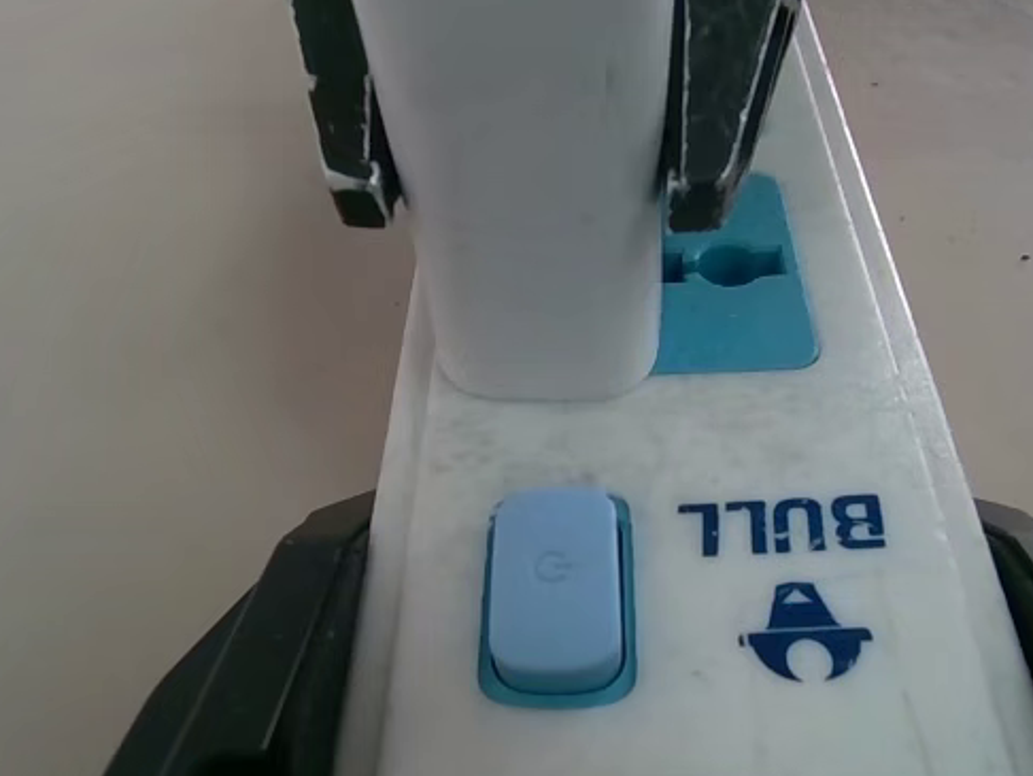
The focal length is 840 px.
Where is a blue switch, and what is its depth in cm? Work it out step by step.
Pixel: (555, 594)
Edge pixels: (556, 487), (556, 706)
Span in the image = 706 - 487 = 219 px
Physical span: about 2.0 cm
Distance = focal length * physical span / span in the image = 840 * 2.0 / 219 = 7.7 cm
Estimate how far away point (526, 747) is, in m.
0.07
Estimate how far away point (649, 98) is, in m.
0.07
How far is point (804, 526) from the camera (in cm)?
7.8
